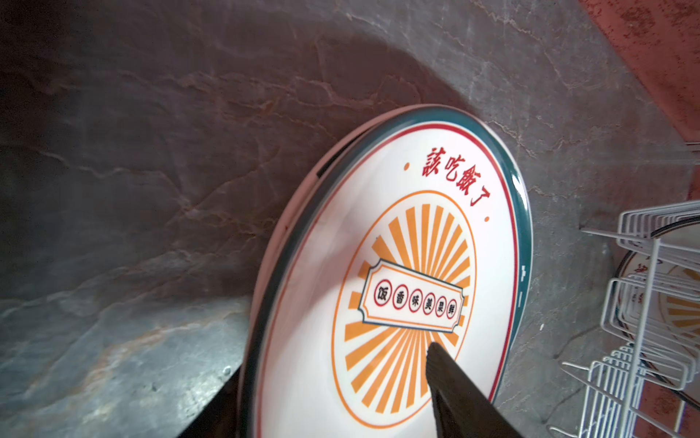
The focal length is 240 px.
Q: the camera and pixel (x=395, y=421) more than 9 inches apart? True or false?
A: false
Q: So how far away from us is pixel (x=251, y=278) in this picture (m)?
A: Around 0.116 metres.
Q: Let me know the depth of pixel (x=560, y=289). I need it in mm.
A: It's roughly 272 millimetres from the lens.
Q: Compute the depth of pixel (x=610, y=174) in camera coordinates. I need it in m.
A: I'd say 0.293 metres.
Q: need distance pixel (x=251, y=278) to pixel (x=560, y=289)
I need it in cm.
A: Estimated: 32.5 centimetres.
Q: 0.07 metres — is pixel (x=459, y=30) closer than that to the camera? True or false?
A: false
